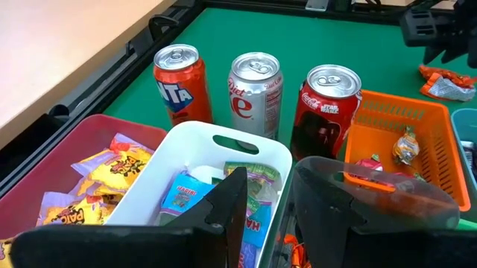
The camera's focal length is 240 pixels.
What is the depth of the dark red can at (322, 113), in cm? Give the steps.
True span ≈ 5.8 cm
Opposite edges: (297, 108), (352, 119)
Span in the image = √((352 - 297)² + (119 - 108)²) = 56 px
Distance = focal length × true span / span in the image = 240 × 5.8 / 56 = 24.9 cm
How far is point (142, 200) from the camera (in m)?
0.24
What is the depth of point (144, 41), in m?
0.62
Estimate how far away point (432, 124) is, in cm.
31.4
